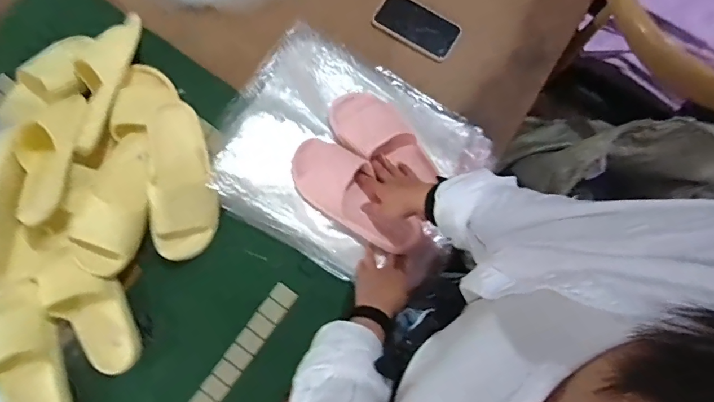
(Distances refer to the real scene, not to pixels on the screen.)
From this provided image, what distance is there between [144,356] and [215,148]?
0.361 meters

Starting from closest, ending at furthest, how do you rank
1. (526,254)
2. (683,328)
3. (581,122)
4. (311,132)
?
(683,328), (526,254), (311,132), (581,122)

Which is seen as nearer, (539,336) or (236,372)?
(539,336)

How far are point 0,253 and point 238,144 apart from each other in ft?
1.268

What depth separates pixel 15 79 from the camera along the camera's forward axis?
79.2 cm

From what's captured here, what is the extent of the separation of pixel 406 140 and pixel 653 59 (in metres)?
0.452

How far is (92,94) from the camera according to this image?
757mm

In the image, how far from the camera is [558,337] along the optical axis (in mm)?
273

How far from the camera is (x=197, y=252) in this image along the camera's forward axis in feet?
2.392

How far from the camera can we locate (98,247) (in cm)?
66.9

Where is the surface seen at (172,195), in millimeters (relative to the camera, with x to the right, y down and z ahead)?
(-294, -9, 707)

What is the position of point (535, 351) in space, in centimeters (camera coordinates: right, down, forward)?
(11.3, 9.6, 28.2)

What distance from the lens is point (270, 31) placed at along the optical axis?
81.8 cm

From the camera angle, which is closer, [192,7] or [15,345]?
[15,345]

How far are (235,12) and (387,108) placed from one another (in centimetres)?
33.4

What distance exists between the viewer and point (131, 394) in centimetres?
70.8

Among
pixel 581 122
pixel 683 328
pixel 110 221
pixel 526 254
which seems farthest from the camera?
pixel 581 122

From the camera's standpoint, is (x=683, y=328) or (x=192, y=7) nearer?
(x=683, y=328)

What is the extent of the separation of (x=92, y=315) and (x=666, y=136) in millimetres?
997

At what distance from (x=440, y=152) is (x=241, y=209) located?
0.348m

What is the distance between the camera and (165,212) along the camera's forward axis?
27.57 inches

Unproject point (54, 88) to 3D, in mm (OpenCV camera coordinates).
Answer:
(-506, -188, 742)

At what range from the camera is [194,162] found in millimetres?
727
